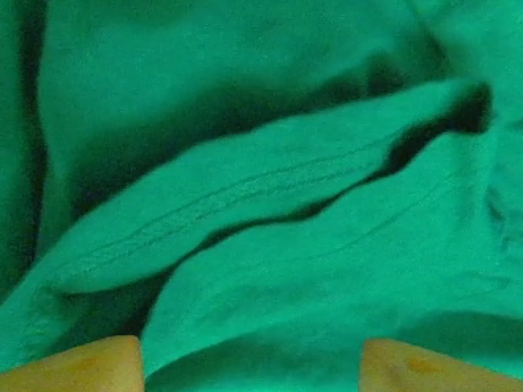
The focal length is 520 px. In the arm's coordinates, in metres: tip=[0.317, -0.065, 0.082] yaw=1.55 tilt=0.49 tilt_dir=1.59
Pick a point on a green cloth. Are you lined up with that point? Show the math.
Green cloth: at (255, 116)
Where the gripper would land: (162, 237)
Offset right in the image ≈ 0.030 m
Offset up in the image ≈ 0.026 m
Image right, in the arm's axes = (cos(yaw), sin(yaw)) = (cos(1.55), sin(1.55)) = (0.021, 1.000)
Image up, in the arm's axes = (-sin(yaw), cos(yaw)) = (-1.000, 0.021)
Move = offset right · image right + offset up · image up = 0.030 · (0.021, 1.000) + 0.026 · (-1.000, 0.021) = (-0.025, 0.031) m
Target = tip + move = (0.317, -0.065) + (-0.025, 0.031) = (0.292, -0.034) m
Distance to move = √((-0.025)² + 0.031²) = 0.040 m
Lined up (within 0.02 m)? 0.040 ≥ 0.02, so no
